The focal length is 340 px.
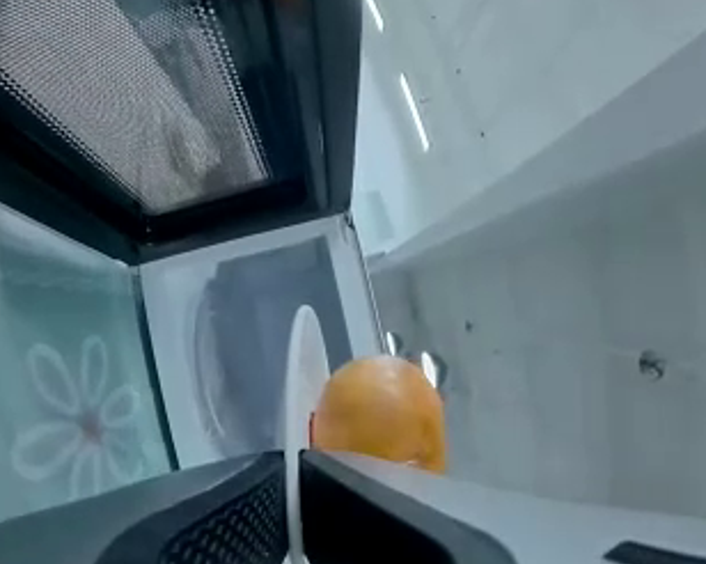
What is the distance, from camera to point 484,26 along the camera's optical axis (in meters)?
2.89

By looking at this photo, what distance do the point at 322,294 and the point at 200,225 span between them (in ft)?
0.44

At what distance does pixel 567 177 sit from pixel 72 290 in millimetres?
1674

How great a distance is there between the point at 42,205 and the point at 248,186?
155 millimetres

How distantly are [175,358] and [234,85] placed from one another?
10.48 inches

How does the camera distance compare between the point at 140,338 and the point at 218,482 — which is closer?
the point at 218,482

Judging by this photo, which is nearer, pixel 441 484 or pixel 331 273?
pixel 441 484

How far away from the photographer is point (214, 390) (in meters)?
0.32

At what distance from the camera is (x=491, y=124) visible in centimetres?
342.6

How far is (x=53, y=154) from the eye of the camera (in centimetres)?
15.2

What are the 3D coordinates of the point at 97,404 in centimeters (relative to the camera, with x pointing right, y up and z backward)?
(-20.4, -10.2, -22.3)

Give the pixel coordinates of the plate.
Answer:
(299, 397)

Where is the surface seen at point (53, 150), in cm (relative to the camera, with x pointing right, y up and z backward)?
(-17.3, 8.1, -15.0)

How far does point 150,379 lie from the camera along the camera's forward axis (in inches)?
12.31

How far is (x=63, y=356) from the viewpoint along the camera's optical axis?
7.71 inches

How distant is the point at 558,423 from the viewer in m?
2.87

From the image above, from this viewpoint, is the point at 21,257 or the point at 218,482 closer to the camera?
the point at 218,482

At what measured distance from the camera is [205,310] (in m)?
0.33

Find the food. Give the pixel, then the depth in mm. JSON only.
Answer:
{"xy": [377, 413], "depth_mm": 135}
